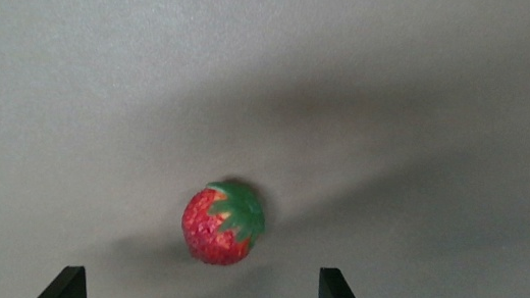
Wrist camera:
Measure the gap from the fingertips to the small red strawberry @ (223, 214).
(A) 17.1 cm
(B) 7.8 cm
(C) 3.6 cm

(C) 3.6 cm

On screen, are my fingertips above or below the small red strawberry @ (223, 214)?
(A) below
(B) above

(A) below

